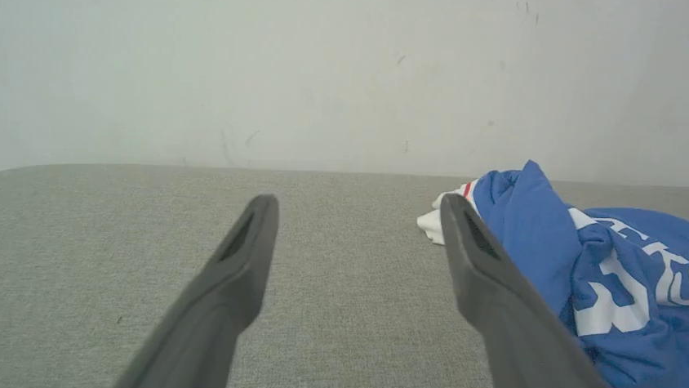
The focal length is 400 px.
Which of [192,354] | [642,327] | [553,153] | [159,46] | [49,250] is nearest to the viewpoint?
[192,354]

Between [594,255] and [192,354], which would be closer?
[192,354]

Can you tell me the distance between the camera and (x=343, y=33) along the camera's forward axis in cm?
51.5

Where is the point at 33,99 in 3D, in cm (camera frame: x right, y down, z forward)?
(-40.8, -12.5, 53.9)

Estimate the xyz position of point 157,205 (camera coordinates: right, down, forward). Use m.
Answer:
(-0.174, 0.010, 0.386)

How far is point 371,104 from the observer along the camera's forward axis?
0.57 meters

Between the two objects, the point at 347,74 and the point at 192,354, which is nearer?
the point at 192,354

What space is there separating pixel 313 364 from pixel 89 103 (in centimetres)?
49.4

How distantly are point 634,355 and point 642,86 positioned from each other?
53.0 centimetres

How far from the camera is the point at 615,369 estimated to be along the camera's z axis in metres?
0.22

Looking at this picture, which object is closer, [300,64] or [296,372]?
[296,372]

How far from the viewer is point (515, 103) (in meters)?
0.58

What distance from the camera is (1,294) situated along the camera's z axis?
0.920 feet

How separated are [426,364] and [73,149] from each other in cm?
56.8

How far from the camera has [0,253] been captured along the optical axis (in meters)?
0.32

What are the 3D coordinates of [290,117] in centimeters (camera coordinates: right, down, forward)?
(-7.6, -10.9, 57.0)

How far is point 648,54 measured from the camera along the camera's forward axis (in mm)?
544

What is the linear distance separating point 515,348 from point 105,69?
597 millimetres

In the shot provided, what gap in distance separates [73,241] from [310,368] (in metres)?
0.23

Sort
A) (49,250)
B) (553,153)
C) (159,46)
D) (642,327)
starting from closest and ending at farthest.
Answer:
1. (642,327)
2. (49,250)
3. (159,46)
4. (553,153)

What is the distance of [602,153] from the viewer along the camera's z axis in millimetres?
626

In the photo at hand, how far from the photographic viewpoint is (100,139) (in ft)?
1.88

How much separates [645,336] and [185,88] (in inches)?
21.67
